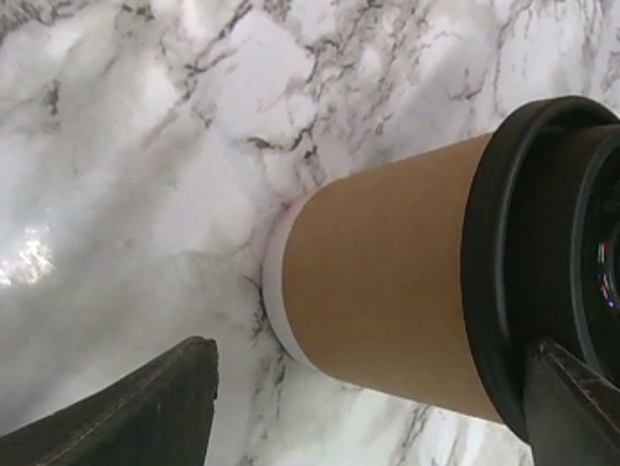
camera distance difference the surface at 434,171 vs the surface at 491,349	30 millimeters
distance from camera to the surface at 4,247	165 millimeters
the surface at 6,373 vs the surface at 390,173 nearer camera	The surface at 6,373
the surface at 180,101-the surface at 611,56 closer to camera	The surface at 180,101
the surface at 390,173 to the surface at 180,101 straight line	60 millimeters
